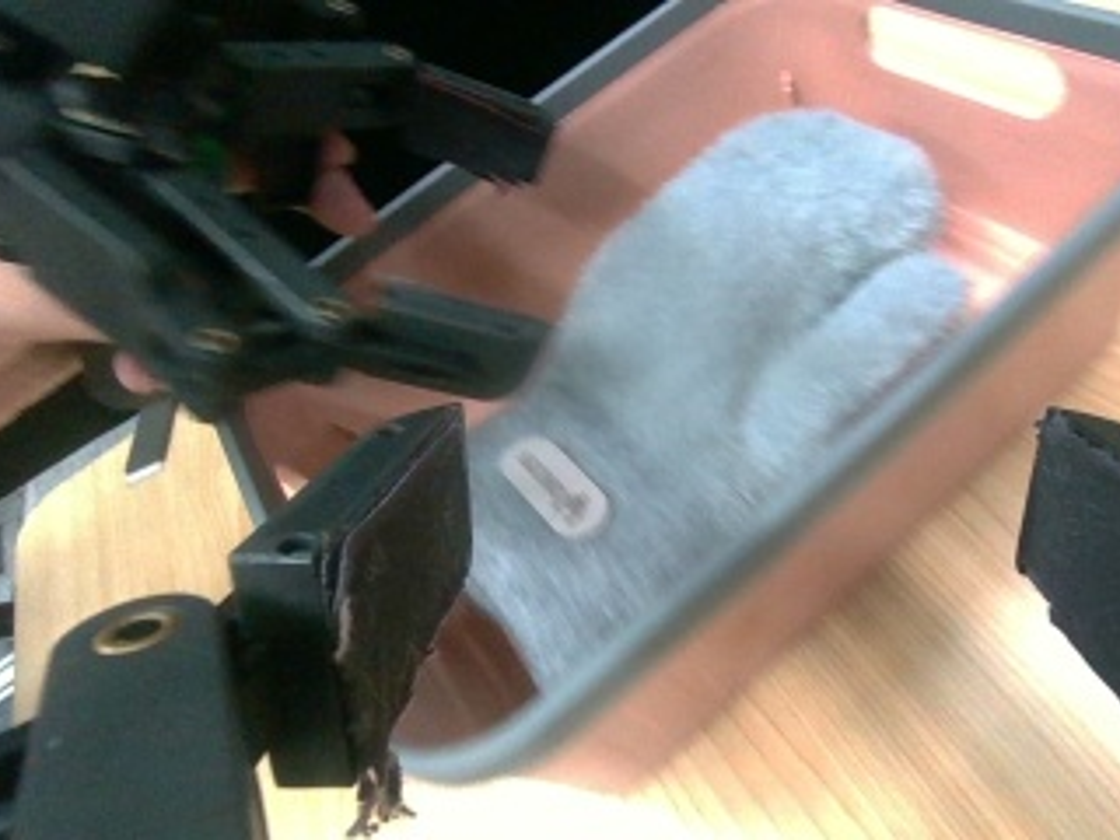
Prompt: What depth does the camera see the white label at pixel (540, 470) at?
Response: Roughly 20.8 centimeters.

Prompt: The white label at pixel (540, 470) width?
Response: I'd put it at 1.5 centimeters.

